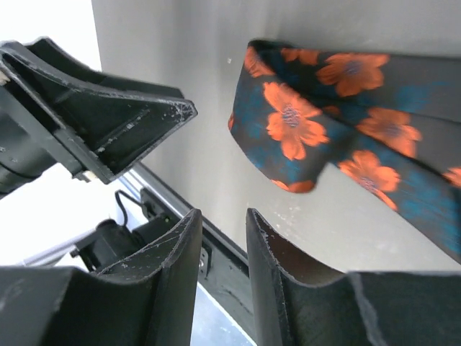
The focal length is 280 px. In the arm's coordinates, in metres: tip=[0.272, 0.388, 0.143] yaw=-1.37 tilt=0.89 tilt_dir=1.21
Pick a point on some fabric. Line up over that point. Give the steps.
Fabric: pixel (378, 115)
Where the gripper would land: (291, 178)
Gap right in the picture: about 0.026 m
Gap up in the picture: about 0.039 m
Picture right, in the arm's axes = (cos(yaw), sin(yaw)) = (cos(-1.37), sin(-1.37)) = (0.199, -0.980)
Picture up, in the arm's axes = (-sin(yaw), cos(yaw)) = (0.980, 0.199)
Move = gap right * picture right + gap up * picture up = 0.026 * (0.199, -0.980) + 0.039 * (0.980, 0.199) = (0.043, -0.018) m
New position = tip + move = (0.272, 0.388) + (0.043, -0.018) = (0.315, 0.370) m
Distance to move = sqrt(0.043^2 + (-0.018)^2) = 0.047 m
Already lined up (within 0.02 m)? 0.047 >= 0.02, so no
